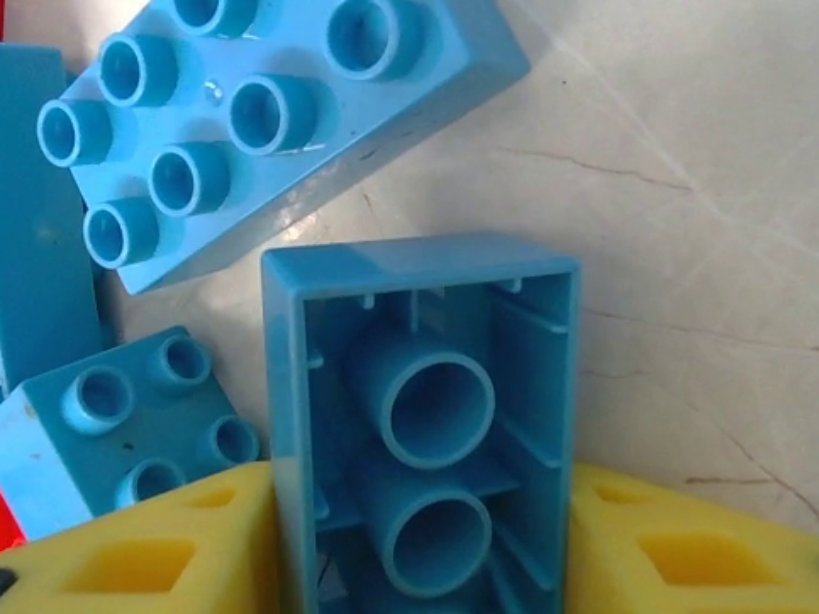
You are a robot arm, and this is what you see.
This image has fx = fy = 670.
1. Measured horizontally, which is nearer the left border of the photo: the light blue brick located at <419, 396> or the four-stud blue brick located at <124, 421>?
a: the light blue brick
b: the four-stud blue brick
b
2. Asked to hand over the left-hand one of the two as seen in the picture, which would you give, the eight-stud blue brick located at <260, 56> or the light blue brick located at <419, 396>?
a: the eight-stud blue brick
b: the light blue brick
a
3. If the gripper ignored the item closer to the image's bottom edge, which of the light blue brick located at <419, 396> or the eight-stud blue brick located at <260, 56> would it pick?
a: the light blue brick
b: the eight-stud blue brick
b
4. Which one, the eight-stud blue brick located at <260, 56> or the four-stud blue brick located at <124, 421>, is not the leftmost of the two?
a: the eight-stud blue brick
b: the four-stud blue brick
a
